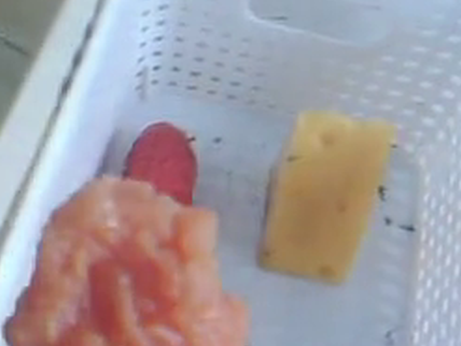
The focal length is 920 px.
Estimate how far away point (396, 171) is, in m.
0.378
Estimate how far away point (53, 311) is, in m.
0.114
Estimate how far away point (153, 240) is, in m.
0.118
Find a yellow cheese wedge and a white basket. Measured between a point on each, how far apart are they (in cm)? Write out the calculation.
Yellow cheese wedge: at (327, 195), depth: about 32.3 cm
White basket: at (458, 268), depth: about 31.0 cm
Gap across the image: about 4.8 cm
Depth gap = 32.3 - 31.0 = 1.3 cm
Straight-line distance = sqrt(gap across the image^2 + depth gap^2) = sqrt(4.8^2 + 1.3^2) = 5.0 cm
